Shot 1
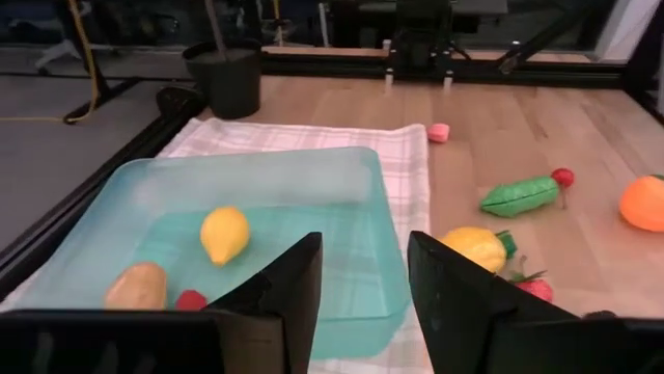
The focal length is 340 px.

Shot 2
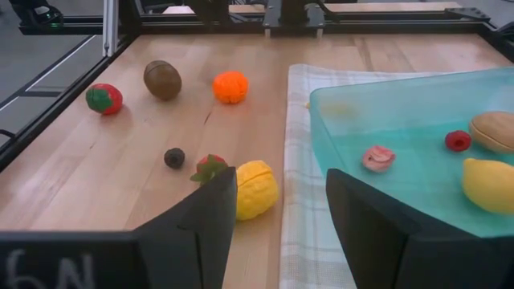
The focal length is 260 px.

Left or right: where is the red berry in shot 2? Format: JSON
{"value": "right"}
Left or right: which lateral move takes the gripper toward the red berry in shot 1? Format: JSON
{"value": "left"}
